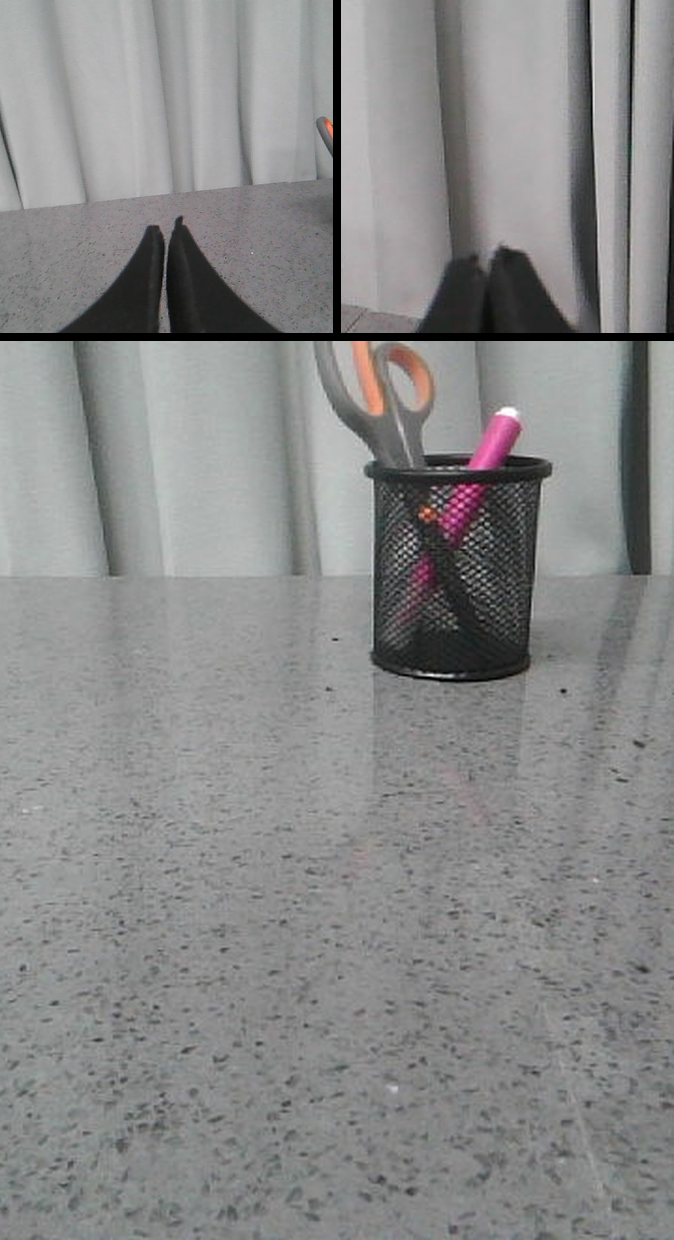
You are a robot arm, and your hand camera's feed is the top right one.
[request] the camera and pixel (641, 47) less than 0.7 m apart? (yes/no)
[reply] yes
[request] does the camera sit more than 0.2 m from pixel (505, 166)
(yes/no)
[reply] yes
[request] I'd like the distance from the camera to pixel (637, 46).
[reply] 0.563 m
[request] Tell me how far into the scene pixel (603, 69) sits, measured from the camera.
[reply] 0.570 m
